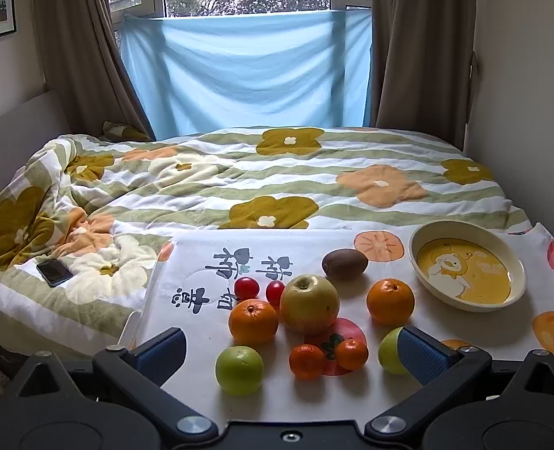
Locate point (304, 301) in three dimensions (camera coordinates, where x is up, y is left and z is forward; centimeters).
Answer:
(-8.7, -3.1, 36.7)

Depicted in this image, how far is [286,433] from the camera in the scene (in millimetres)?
59

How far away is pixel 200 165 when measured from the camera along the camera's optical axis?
1.221 m

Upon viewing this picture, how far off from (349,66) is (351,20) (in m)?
0.264

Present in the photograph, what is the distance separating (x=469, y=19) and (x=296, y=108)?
1047mm

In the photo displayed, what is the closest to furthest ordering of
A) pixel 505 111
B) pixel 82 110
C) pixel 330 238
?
pixel 330 238 < pixel 505 111 < pixel 82 110

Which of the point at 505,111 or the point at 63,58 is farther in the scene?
the point at 63,58

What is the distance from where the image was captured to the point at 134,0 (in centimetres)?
134.8

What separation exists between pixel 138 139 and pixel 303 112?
2.991 ft

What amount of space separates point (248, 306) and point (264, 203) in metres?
0.639

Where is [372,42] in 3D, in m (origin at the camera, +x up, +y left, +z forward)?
(0.913, -0.456, 1.400)

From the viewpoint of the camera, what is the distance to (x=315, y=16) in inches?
56.29

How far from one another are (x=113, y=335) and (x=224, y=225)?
17.34 inches

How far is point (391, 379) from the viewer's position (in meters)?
0.328

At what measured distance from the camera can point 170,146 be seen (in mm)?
1373

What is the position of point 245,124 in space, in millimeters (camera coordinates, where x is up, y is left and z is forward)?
(554, 174, 1754)

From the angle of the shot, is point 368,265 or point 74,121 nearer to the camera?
point 368,265

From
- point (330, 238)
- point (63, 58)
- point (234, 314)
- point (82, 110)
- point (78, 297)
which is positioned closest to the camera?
point (234, 314)

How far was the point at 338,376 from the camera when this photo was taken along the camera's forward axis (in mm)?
339

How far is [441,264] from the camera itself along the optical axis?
18.51 inches

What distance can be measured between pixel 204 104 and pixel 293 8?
0.703 metres

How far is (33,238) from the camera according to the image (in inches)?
33.38

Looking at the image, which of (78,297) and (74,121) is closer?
(78,297)
